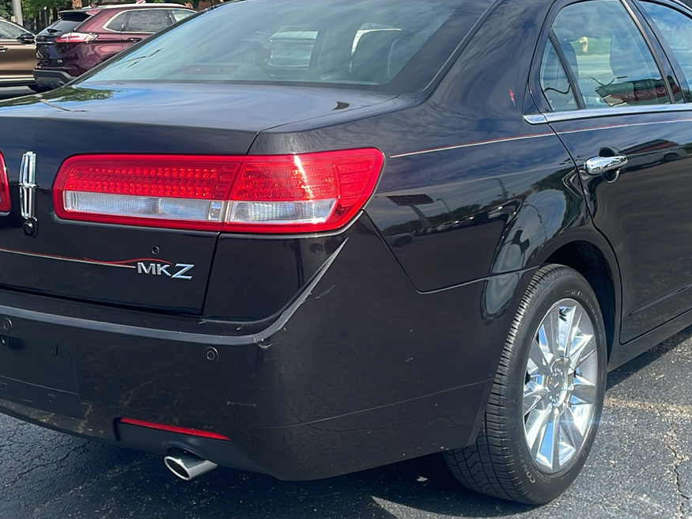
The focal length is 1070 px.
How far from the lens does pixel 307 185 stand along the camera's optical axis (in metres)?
2.53

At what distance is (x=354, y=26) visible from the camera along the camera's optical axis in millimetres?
3539

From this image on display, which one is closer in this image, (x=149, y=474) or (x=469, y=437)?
(x=469, y=437)

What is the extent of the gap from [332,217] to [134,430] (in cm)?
77

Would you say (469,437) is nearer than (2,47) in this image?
Yes

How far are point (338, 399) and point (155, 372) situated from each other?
454mm

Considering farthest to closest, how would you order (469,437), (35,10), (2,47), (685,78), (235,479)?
1. (35,10)
2. (2,47)
3. (685,78)
4. (235,479)
5. (469,437)

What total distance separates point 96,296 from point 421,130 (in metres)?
0.95

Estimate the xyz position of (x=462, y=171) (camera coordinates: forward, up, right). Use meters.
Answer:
(2.86, 0.24, 0.31)

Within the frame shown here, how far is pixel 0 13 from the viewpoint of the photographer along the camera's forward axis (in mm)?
79892

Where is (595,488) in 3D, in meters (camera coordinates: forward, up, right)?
(3.38, -0.73, 0.79)

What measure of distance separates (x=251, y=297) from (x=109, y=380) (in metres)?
0.47

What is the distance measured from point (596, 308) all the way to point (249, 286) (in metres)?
1.36

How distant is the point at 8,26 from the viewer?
68.4ft

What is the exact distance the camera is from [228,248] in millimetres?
2524

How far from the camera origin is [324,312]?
100.0 inches

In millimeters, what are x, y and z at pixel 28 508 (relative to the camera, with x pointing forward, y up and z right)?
(3336, -772, -986)

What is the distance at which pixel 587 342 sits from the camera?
3.42 metres

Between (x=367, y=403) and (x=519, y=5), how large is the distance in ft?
4.95

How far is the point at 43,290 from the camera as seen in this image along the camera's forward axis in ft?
9.29

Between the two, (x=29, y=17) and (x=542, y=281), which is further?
(x=29, y=17)

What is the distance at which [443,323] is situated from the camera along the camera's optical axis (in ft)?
9.12

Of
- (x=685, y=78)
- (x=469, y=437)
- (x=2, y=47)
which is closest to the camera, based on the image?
(x=469, y=437)
